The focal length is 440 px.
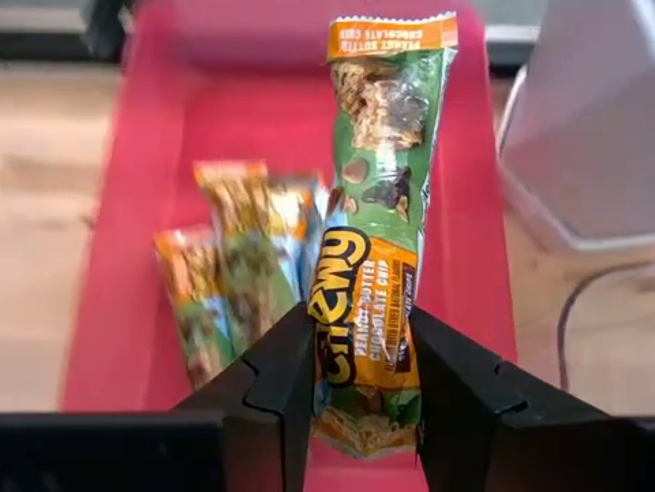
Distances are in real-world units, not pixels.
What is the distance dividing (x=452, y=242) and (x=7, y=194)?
286 millimetres

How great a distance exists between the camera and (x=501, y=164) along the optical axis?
25.2cm

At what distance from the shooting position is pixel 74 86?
0.310 meters

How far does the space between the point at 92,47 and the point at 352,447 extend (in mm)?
319

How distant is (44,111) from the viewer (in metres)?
0.303

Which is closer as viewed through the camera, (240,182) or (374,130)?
(374,130)

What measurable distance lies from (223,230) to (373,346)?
6.77 inches

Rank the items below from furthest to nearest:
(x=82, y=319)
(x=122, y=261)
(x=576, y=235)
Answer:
(x=576, y=235) → (x=122, y=261) → (x=82, y=319)

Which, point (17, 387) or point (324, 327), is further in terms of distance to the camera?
point (17, 387)

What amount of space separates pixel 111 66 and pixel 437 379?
0.328 m

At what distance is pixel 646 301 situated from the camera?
275mm

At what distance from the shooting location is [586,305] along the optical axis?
27.3 centimetres

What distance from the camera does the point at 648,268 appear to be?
28.2 cm

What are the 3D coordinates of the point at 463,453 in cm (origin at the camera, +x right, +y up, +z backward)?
(2.1, -3.2, -6.7)

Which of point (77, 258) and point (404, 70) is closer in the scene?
point (404, 70)

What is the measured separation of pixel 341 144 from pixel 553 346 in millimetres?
224

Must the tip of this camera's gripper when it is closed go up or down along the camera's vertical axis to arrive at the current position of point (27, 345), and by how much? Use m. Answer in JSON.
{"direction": "down", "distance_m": 0.038}

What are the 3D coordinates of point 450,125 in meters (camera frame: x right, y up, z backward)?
(0.078, 0.077, -0.281)

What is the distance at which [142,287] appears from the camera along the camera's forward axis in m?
0.247

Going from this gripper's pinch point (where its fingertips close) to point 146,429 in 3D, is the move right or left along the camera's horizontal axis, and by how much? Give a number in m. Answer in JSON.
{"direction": "left", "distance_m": 0.023}

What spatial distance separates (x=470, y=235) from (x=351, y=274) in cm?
16.7

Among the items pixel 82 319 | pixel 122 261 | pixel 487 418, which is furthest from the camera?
pixel 122 261

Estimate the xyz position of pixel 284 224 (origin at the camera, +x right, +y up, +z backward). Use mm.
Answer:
(-23, 11, -232)

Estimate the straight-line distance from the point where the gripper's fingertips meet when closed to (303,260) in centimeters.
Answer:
11.8

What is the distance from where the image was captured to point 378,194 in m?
0.098

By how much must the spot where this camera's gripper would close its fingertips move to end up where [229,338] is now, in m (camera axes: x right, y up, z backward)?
(-0.060, -0.028, -0.121)

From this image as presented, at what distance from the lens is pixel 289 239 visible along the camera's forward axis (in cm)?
22.8
